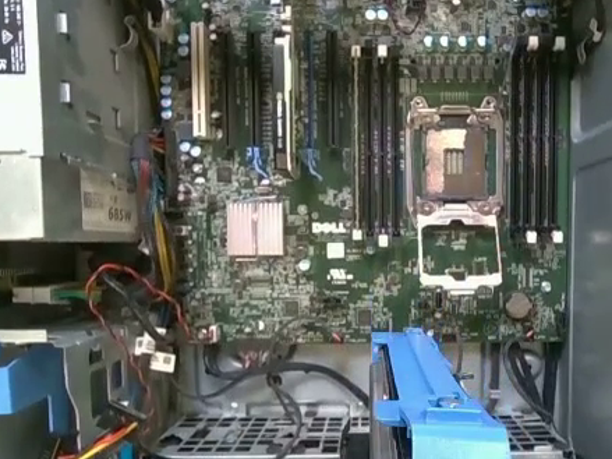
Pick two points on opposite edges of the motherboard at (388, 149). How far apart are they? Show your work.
True size ≈ 31.5 cm
Edges: (168, 151), (566, 148)
Size in pixels = √((566 - 168)² + (151 - 148)²) = 398 px
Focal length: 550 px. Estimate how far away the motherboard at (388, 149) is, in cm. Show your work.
Depth = focal length · true size / size in pixels = 550 · 31.5 / 398 = 43.5 cm
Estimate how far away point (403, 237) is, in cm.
43.9
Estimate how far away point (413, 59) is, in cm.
42.7
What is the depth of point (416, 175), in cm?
43.4
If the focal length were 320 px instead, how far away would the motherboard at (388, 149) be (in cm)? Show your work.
Depth = focal length · true size / size in pixels = 320 · 31.5 / 398 = 25.3 cm
